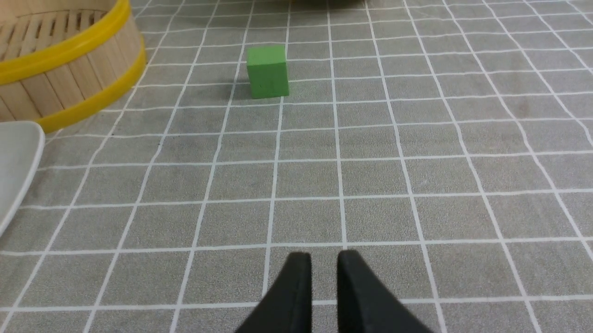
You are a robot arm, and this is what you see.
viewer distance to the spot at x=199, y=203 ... 0.30 meters.
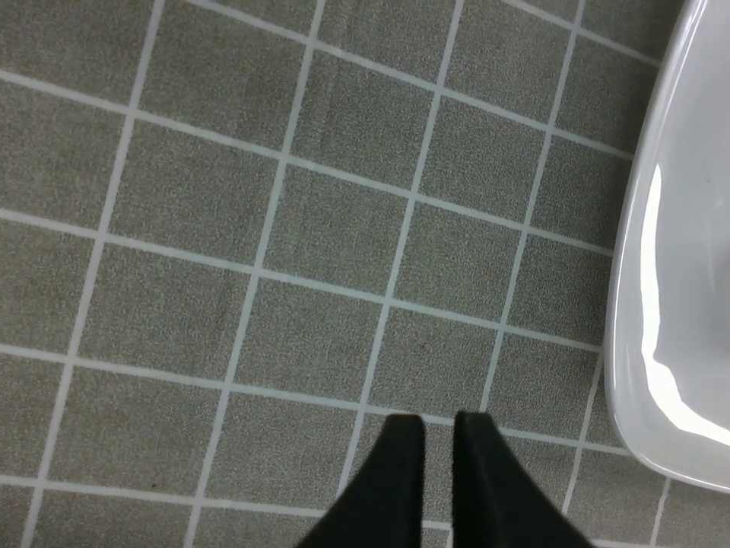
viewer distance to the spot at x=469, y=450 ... 0.10 meters.
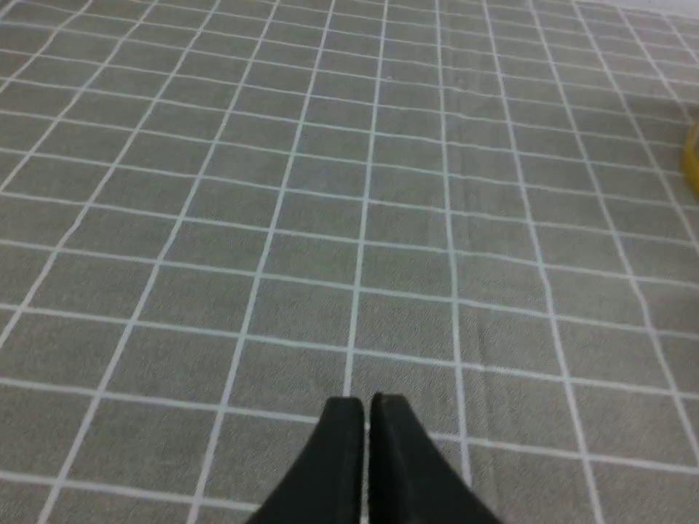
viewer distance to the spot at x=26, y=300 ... 0.29 meters.
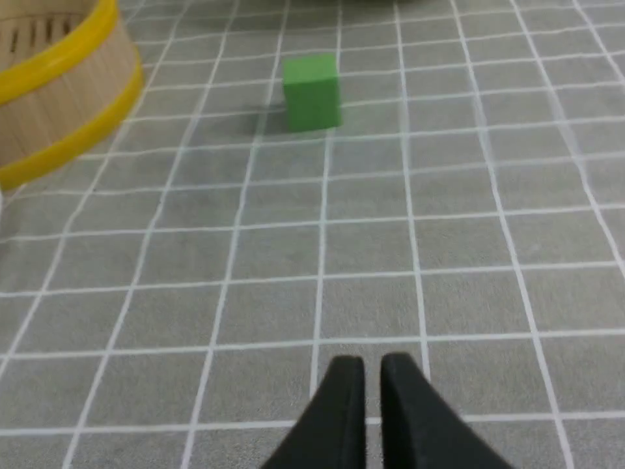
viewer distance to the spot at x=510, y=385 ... 0.24 meters.
